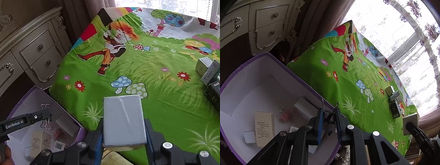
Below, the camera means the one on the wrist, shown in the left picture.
Is the grey box at pixel (x=124, y=120) farther from the camera than the counter at pixel (x=164, y=104), or is it the other way around?

The counter, I'd say.

Find the true width of the grey box at pixel (x=124, y=120).

3.2 cm wide.

How far is the counter at pixel (x=164, y=104) away from the grey box at pixel (x=124, y=120)?

I'd say 19.7 cm.

